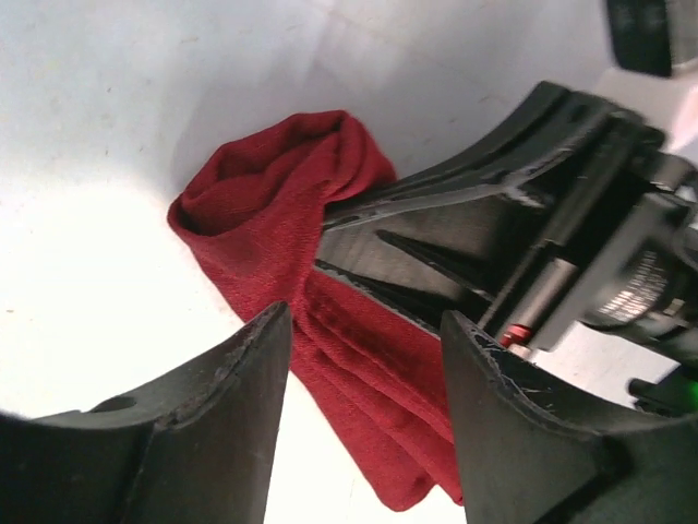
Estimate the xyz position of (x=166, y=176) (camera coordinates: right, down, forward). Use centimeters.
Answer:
(-6.3, -2.9, 16.4)

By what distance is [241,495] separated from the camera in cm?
9.7

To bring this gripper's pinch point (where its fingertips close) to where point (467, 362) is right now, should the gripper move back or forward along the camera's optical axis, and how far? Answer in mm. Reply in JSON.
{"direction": "back", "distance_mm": 42}

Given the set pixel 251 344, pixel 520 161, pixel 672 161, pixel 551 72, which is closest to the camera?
pixel 251 344

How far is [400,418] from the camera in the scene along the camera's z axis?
248 mm

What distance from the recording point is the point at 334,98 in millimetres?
179

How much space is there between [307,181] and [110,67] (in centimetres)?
6.8

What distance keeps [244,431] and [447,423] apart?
0.571 ft

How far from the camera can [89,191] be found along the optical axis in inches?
6.09

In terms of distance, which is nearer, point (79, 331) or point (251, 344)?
point (251, 344)

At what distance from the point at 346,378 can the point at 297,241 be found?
0.090 meters

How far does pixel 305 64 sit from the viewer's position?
168 mm

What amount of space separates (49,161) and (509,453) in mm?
151

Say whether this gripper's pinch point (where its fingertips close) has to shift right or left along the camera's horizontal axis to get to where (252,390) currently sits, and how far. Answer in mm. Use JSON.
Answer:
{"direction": "left", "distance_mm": 26}

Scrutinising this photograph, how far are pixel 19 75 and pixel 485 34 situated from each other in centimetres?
16.9

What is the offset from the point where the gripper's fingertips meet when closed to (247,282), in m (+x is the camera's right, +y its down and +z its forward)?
(-0.041, -0.011, 0.020)

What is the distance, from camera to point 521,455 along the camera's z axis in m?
0.071

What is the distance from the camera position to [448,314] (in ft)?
0.452

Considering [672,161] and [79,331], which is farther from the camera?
[79,331]

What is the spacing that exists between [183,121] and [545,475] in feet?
0.483

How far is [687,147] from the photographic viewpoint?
0.308 metres

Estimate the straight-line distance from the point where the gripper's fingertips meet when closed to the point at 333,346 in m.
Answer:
0.070

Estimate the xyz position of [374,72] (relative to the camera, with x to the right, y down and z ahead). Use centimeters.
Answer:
(1.0, -7.3, 18.1)

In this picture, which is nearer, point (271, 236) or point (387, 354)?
point (271, 236)

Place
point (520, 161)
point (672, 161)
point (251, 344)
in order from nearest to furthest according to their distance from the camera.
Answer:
point (251, 344) < point (672, 161) < point (520, 161)

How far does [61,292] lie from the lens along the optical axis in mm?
165

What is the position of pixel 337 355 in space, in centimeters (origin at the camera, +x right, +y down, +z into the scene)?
(-0.5, 4.3, 21.7)
